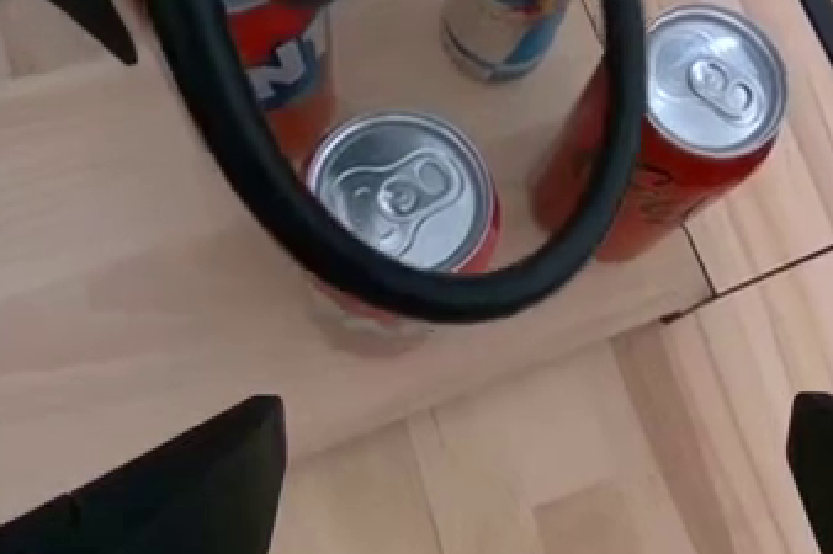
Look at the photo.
Filling the blank in 'the silver-topped can at pixel (398,178) is to the ___ of the red can at pixel (715,67)', which word makes it true, left or right?
Options: right | left
left
From the camera's viewpoint, should the silver-topped can at pixel (398,178) be moved right or left to close the sideways gap to the red can at pixel (715,67)?
Options: left | right
right
